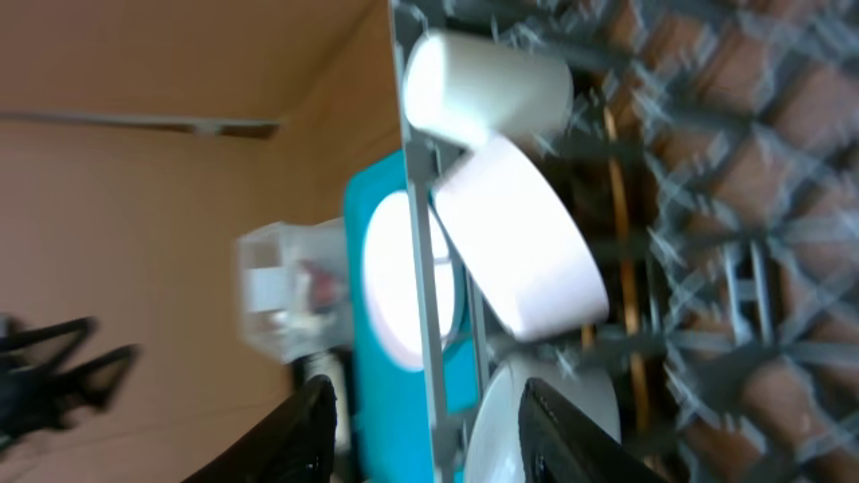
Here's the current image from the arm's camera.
how far do I still have to push forward to be even with the thin wooden chopstick @ column 624, row 269
Answer in centimetres.
14.9
to reach the white cup @ column 485, row 87 do the jaws go right?
Yes
How far to the left or right of where the gripper is pointing is the thin wooden chopstick @ column 624, row 269, in centimetres? Use signs: + is left.
-11.4
Give the along-axis distance from the fingertip plane to the white cup @ column 485, row 87. Answer in centimetres.
18.8
How much should the hand move up or down, in its own frame, to line up with the white cup @ column 485, row 87, in centimetres? Count up as positive.
+4.7
